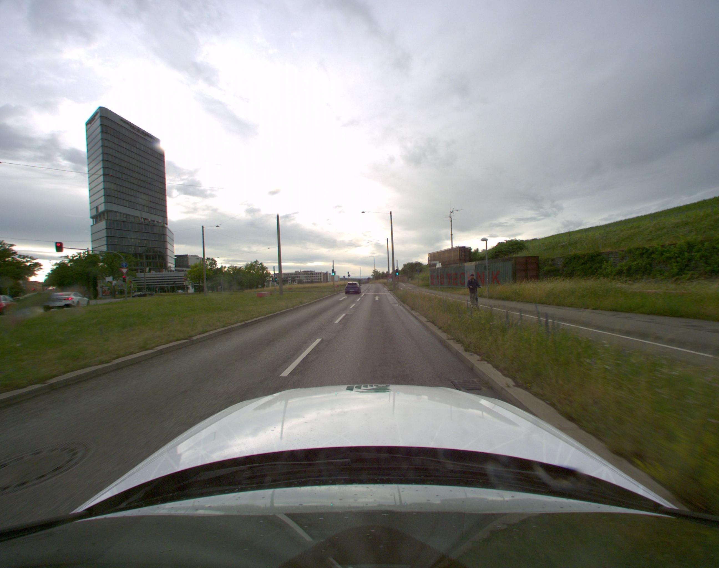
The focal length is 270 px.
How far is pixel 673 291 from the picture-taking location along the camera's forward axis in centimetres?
1036

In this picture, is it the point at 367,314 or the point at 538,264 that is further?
the point at 538,264

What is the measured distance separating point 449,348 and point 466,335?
0.77m

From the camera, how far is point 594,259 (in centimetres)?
2174

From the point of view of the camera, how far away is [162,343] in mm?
6287

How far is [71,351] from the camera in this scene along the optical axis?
524cm

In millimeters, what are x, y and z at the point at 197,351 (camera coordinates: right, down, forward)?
(-3734, 1523, 6030)

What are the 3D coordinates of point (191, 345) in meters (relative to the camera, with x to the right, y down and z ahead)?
(-4.22, 1.53, 6.58)

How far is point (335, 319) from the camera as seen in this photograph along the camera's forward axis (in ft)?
36.2

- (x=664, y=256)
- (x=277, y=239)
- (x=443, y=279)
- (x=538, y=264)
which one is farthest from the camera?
(x=443, y=279)

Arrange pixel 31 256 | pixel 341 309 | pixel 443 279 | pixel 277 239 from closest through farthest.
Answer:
1. pixel 341 309
2. pixel 277 239
3. pixel 443 279
4. pixel 31 256

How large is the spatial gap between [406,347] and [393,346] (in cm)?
31

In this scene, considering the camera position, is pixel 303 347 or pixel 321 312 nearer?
pixel 303 347

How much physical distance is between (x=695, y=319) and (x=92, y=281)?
101m

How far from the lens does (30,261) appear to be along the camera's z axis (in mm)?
56190

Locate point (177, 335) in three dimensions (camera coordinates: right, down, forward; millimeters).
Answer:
(-4957, 1383, 7122)

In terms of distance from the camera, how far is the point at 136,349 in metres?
5.71

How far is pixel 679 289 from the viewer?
456 inches

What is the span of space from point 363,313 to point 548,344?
8.82m

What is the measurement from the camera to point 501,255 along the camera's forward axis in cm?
3559

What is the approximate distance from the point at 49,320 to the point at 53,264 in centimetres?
8614

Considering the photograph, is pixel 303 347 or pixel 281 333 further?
pixel 281 333

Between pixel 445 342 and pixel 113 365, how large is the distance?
264 inches
